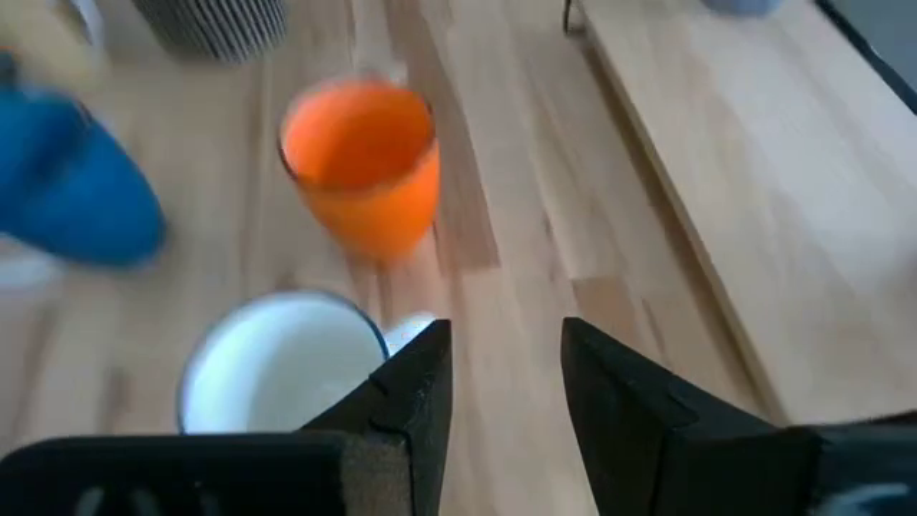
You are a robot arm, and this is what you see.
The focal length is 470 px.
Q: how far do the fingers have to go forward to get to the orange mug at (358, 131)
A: 8.2 inches
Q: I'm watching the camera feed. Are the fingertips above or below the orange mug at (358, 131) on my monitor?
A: below
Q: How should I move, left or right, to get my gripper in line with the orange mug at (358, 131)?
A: left
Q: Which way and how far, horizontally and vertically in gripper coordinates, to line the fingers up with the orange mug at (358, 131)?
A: left by 3.2 inches and up by 1.1 inches
